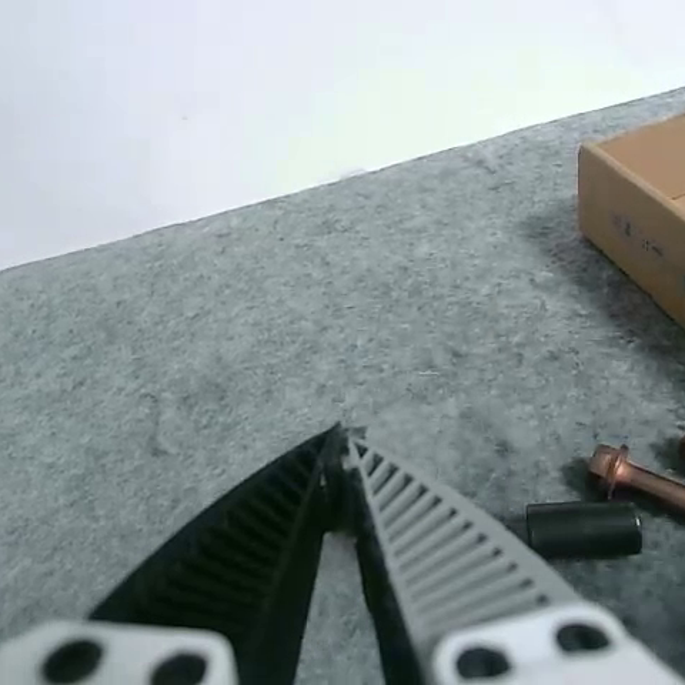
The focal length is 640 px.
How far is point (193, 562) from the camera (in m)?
0.093
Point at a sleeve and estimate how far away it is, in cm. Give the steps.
Position in the image: (582, 530)
Edges: (525, 530), (641, 530)
Apparent span = 641 - 525 = 116 px
Real span ≈ 3.4 cm
Distance from the camera = focal length × real span / apparent span = 640 × 3.4 / 116 = 18.8 cm
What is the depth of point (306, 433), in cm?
27.4
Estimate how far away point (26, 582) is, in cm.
24.8
